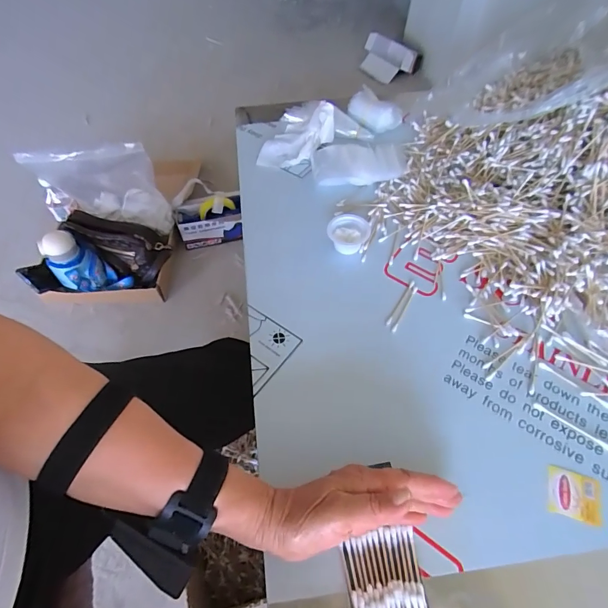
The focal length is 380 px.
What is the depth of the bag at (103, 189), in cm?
96.1
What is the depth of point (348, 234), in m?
0.491
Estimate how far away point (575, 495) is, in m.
0.341
